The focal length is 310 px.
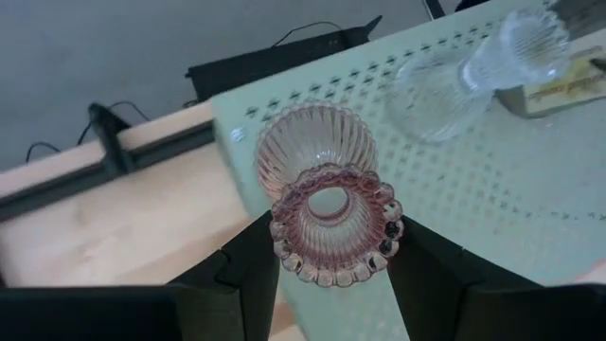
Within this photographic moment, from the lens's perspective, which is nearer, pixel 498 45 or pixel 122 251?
pixel 498 45

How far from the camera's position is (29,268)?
0.980 feet

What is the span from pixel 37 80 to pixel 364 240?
1.374 meters

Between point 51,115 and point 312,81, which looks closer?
point 312,81

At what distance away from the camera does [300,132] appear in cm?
9.9

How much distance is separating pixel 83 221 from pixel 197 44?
1.039 m

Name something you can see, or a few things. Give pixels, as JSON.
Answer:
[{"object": "pink glass holder", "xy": [327, 204]}]

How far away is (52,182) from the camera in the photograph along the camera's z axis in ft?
1.009

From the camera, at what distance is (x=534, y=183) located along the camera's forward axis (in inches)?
9.68

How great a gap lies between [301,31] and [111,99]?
769 mm

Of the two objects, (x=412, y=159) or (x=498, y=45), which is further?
(x=412, y=159)

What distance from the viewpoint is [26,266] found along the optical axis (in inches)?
11.76

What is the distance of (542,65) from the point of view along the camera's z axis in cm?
14.5

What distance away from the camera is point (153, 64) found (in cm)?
113.3

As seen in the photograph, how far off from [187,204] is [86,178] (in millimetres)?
101

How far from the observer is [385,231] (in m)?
0.088

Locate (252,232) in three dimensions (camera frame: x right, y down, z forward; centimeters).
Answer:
(-1.5, 1.7, 8.6)

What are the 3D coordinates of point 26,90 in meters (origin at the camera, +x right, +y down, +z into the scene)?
(-0.944, -0.279, 1.027)
